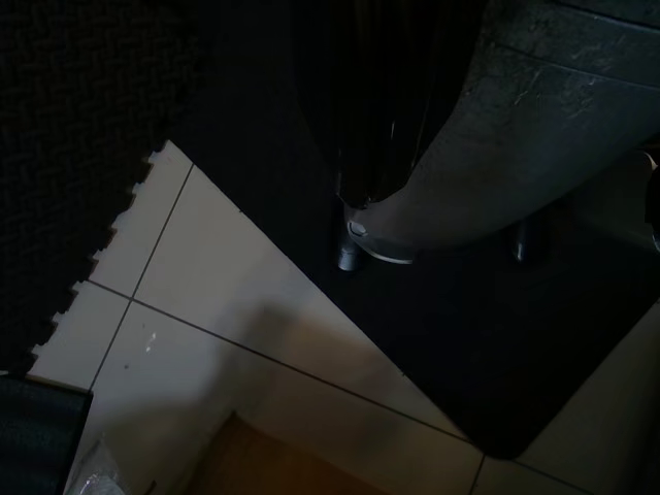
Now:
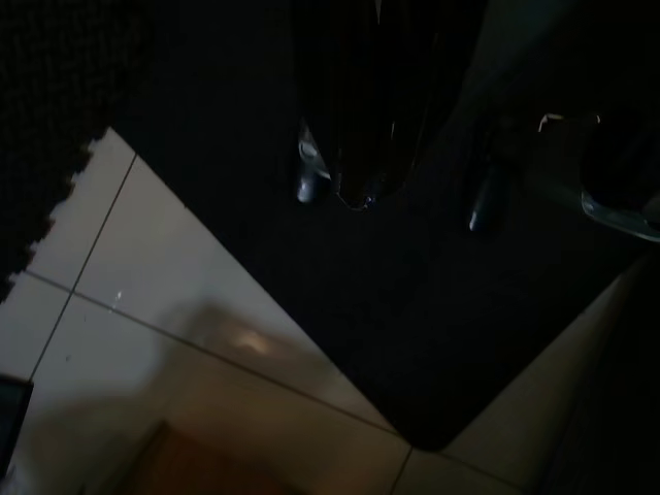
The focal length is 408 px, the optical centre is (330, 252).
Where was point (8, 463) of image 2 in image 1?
[69, 477]
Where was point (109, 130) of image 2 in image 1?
[168, 143]
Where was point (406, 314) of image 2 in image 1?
[466, 307]
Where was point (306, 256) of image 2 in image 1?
[360, 253]
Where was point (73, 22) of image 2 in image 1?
[142, 40]
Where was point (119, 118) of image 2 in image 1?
[177, 130]
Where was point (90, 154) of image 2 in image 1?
[150, 165]
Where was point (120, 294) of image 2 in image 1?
[178, 299]
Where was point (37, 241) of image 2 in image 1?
[100, 250]
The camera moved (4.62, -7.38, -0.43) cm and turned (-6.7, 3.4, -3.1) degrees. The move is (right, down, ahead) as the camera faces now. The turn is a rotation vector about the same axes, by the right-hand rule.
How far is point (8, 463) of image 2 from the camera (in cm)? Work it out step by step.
In image 1: (69, 477)
Lens distortion: small
Without the rotation = (69, 477) rotated by (6.7, -3.4, 3.1) degrees = (38, 411)
Shift in y = 411 − 463 = -52 px
Pixels from centre = 411 − 252 = 159 px
Depth = (focal length × move down − pixels from centre × move ahead) ÷ shift = (408 × (-7.38) − 159 × (-0.43)) ÷ (-52) = (-3011.04 − (-68.37)) ÷ (-52) = -2942.67 ÷ (-52) = 56.6 cm
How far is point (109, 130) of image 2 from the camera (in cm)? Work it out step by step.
In image 1: (168, 143)
Lens distortion: small
Without the rotation = (168, 143) rotated by (6.7, -3.4, 3.1) degrees = (140, 76)
Shift in y = 76 − 130 = -54 px
Pixels from centre = 76 − 252 = -176 px
Depth = (focal length × move down − pixels from centre × move ahead) ÷ shift = (408 × (-7.38) − (-176) × (-0.43)) ÷ (-54) = (-3011.04 − 75.68) ÷ (-54) = -3086.72 ÷ (-54) = 57.2 cm
